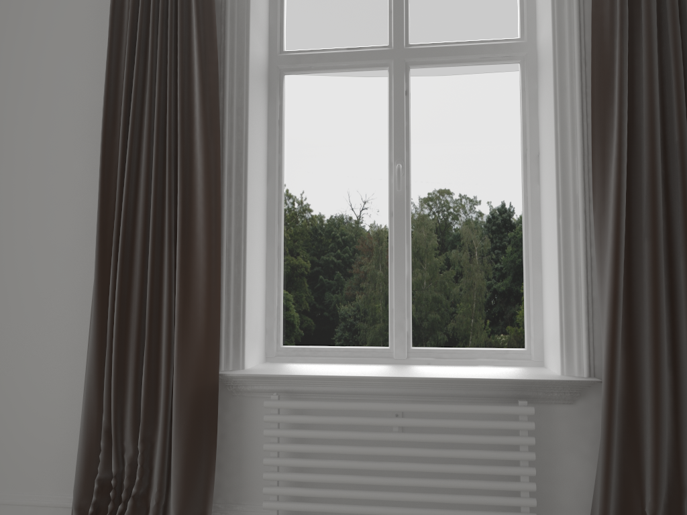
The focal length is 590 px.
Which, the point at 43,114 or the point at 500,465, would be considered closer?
the point at 500,465

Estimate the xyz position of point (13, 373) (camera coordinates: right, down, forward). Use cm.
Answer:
(-125, 44, 226)

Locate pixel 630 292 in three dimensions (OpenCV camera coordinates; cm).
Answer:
(92, 11, 190)

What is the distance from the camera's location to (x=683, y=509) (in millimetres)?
1794

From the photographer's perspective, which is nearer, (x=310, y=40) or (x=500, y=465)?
(x=500, y=465)

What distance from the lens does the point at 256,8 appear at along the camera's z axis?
2367 millimetres

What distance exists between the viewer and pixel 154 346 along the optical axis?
80.9 inches

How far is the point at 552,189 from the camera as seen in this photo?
83.8 inches

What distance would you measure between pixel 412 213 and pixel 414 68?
0.62 m

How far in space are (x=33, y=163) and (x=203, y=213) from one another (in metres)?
0.79

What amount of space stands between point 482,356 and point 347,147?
3.36 feet

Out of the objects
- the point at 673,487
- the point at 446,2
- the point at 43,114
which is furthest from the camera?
the point at 446,2

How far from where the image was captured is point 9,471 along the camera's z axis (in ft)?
7.32

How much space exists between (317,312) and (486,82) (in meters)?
1.18

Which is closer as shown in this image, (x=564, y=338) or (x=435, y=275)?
(x=564, y=338)

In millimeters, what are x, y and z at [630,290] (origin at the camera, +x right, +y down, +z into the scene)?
(920, 106, 1904)

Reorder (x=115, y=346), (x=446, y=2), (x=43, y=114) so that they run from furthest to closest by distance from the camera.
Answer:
(x=446, y=2) → (x=43, y=114) → (x=115, y=346)

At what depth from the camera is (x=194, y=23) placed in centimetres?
215

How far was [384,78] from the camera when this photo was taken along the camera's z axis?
8.27ft

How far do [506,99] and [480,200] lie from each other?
16.9 inches

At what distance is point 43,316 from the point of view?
2.26 m

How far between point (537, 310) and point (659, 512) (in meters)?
0.81

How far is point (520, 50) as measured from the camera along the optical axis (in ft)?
7.93
